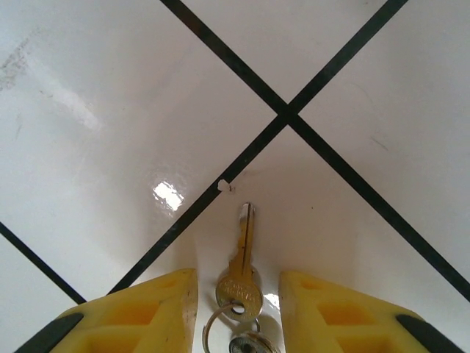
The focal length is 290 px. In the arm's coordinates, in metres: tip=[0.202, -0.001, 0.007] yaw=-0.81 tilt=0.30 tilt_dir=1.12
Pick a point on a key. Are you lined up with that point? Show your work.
Key: pixel (237, 287)
Spot straight below the gripper: (238, 284)
Offset right in the picture ~ 0.000 m
Offset up in the picture ~ 0.000 m
Picture right, in the arm's axes = (cos(yaw), sin(yaw)) = (cos(-0.81), sin(-0.81)) = (0.689, -0.724)
Picture up, in the arm's axes = (-sin(yaw), cos(yaw)) = (0.724, 0.689)
Move = offset right * picture right + offset up * picture up = 0.000 * (0.689, -0.724) + 0.000 * (0.724, 0.689) = (0.000, 0.000) m
Target = tip + move = (0.202, -0.001) + (0.000, 0.000) = (0.202, -0.001) m
Distance to move = sqrt(0.000**2 + 0.000**2) = 0.000 m
Lined up (within 0.02 m)? 0.000 < 0.02, so yes
